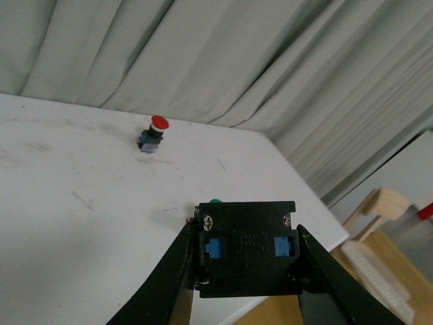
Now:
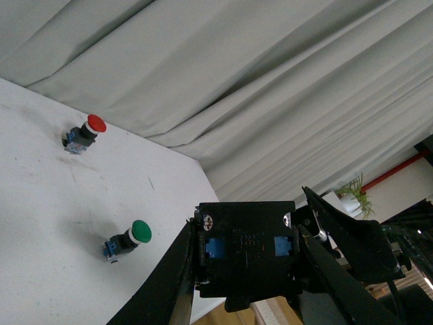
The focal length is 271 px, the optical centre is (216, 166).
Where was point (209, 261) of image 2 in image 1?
moved
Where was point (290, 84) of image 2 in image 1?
[343, 26]
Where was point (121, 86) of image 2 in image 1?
[173, 82]
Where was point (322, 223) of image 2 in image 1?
moved
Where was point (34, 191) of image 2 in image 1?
[126, 191]
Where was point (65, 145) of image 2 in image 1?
[141, 147]
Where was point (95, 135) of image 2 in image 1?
[161, 132]
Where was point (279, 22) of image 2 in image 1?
out of view
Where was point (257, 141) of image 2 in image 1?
[320, 97]
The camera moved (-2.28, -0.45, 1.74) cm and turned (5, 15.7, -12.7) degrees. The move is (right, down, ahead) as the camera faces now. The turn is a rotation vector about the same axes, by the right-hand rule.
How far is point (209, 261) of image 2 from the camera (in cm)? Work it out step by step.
Same point in image 1: it moved, so can't triangulate
Depth by eye ≈ 8.1 cm
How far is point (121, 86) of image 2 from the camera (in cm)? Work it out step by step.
Same point in image 1: (173, 82)
Lens distortion: small
Corrected for the turn = (173, 82) rotated by (-5, -15.7, 12.7) degrees = (113, 86)
Parallax in x = 113 - 121 = -8 px, too small to triangulate
Depth by eye ≈ 55.7 cm
